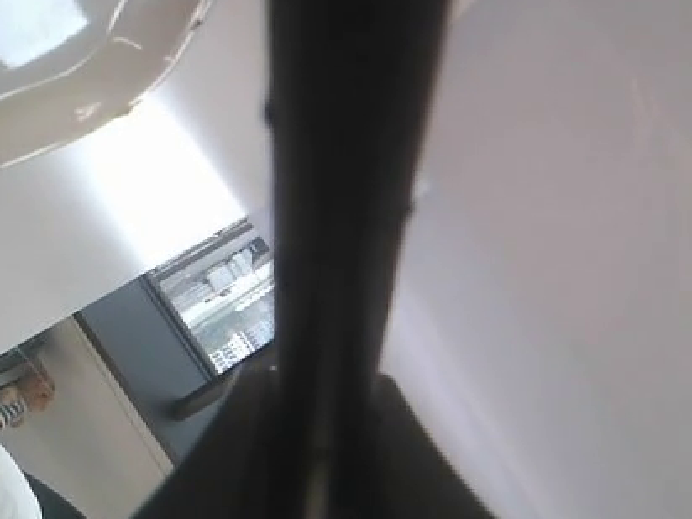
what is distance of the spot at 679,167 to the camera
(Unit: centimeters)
48.8 centimetres
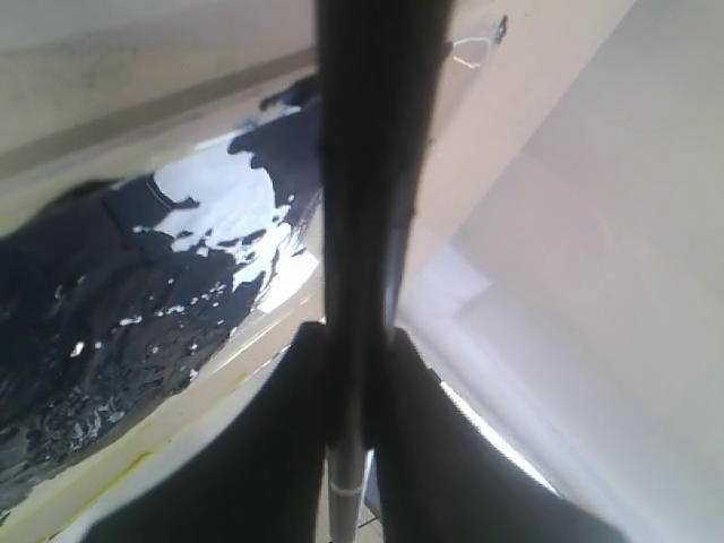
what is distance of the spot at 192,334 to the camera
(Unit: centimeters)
19.3 centimetres
